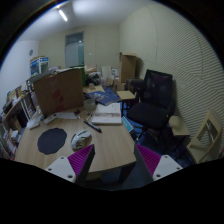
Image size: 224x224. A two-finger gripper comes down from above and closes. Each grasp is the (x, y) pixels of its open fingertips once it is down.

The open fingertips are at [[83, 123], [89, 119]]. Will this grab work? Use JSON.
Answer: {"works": false, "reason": "off_balance"}

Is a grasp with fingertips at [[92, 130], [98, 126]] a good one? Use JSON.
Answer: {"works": true}

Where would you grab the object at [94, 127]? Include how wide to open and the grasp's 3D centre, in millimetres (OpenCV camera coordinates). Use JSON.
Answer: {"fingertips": [[91, 131], [97, 125]], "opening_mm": 52, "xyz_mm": [-97, 91, 476]}

